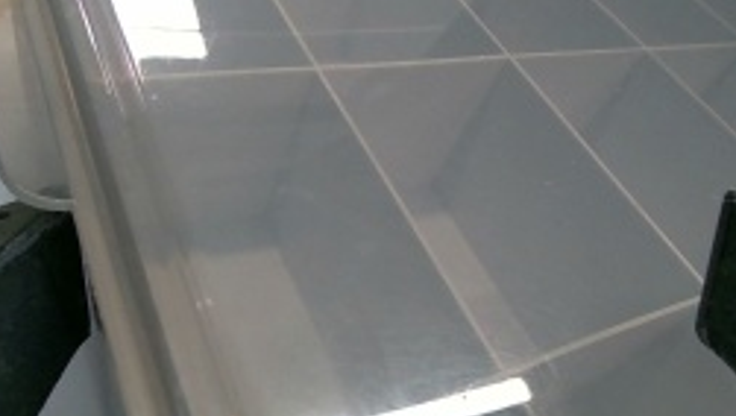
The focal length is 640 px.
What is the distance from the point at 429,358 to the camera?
9.6 centimetres

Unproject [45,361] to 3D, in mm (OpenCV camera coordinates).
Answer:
(-40, 19, 76)

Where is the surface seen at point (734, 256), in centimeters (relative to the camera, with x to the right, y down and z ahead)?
(4.8, 0.6, 8.7)

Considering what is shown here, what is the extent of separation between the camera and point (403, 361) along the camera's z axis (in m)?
0.09

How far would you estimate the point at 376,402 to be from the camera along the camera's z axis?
89 mm

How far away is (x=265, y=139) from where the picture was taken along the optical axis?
0.12 meters

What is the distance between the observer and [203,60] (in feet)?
0.43

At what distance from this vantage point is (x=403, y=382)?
0.302 ft

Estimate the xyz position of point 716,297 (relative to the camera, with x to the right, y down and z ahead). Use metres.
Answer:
(0.048, 0.012, 0.091)

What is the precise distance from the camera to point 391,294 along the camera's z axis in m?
0.10

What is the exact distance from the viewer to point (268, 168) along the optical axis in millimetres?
113

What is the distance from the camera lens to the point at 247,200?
4.10 inches
